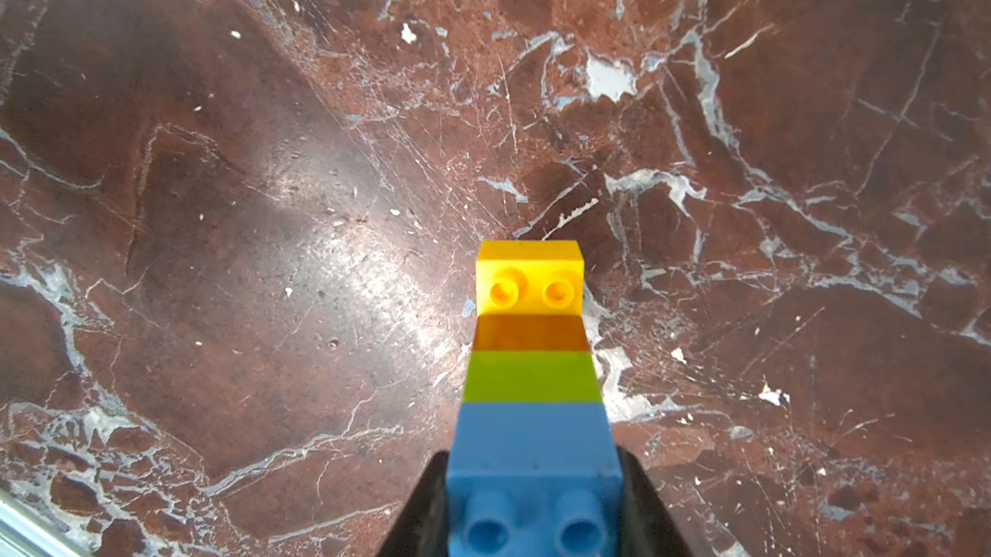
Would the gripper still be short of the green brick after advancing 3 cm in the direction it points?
No.
